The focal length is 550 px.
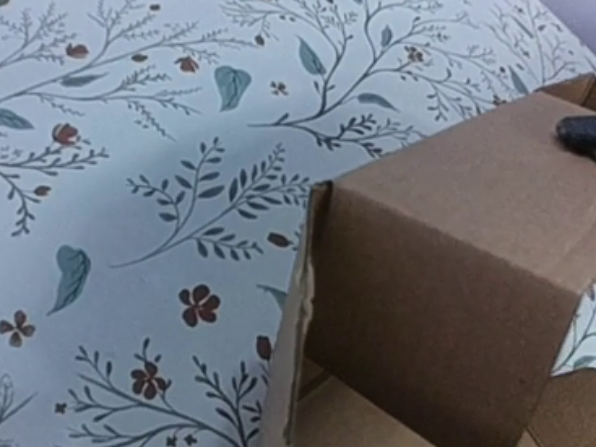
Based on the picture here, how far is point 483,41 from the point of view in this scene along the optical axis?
42.2 cm

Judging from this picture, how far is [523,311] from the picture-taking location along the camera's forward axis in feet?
0.292

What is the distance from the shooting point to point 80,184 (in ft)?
0.691

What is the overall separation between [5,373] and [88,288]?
0.044 meters

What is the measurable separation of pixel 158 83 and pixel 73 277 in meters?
0.109

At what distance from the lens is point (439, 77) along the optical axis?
14.19 inches

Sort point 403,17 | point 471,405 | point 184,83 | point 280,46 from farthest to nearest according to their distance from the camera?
1. point 403,17
2. point 280,46
3. point 184,83
4. point 471,405

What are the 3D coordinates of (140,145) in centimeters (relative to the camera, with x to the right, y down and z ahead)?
(-6.8, -3.4, 23.3)

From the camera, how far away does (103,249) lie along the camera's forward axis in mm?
201

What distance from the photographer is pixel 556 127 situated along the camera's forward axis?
14.2 cm

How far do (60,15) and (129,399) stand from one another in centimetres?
19.6

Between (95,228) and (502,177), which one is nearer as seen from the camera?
(502,177)

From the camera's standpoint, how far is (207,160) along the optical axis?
9.56 inches

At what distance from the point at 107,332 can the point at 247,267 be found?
63 mm

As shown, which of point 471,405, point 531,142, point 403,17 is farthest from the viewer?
point 403,17

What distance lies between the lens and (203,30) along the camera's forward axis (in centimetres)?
28.9

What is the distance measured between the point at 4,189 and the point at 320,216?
0.474 ft

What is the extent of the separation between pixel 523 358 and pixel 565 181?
0.046 meters

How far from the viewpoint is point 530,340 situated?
8.9cm

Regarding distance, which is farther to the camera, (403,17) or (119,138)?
(403,17)

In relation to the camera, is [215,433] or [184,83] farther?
[184,83]

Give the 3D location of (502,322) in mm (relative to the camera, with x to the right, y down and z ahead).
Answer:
(36, 17, 92)

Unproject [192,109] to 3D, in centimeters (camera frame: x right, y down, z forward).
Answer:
(-5.0, -5.4, 25.5)
